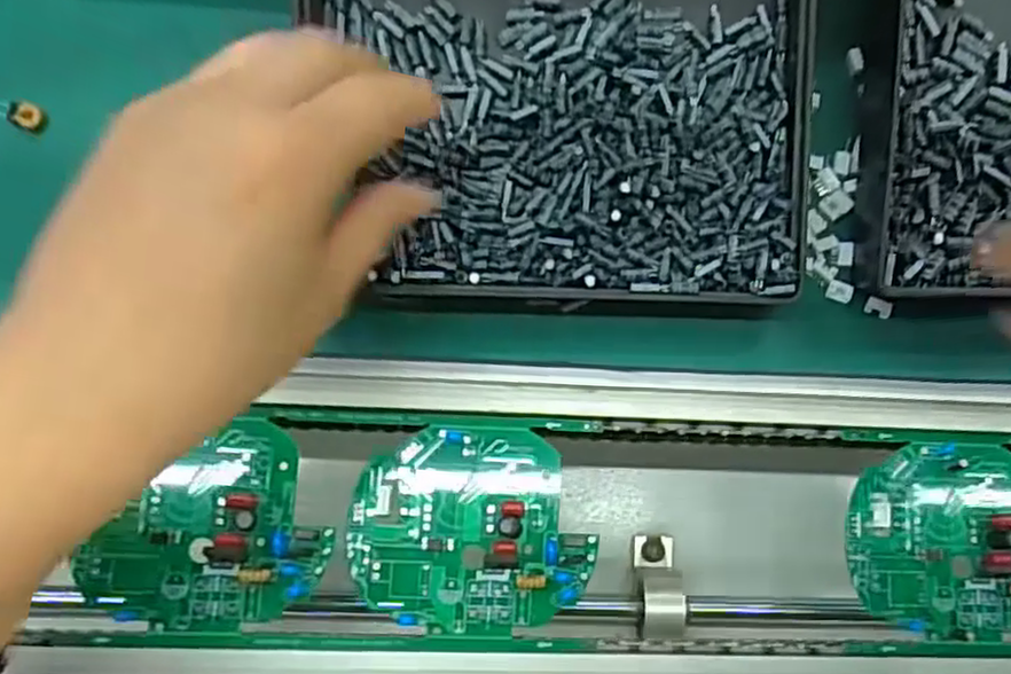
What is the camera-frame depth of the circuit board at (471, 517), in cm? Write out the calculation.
Opposite edges: (345, 538), (598, 536)
Physical span across the view ≈ 10.2 cm
Span in the image = √((598 − 345)² + (538 − 536)²) = 253 px
Focal length ≈ 800 px
Distance = focal length × physical span / span in the image = 800 × 10.2 / 253 = 32.3 cm
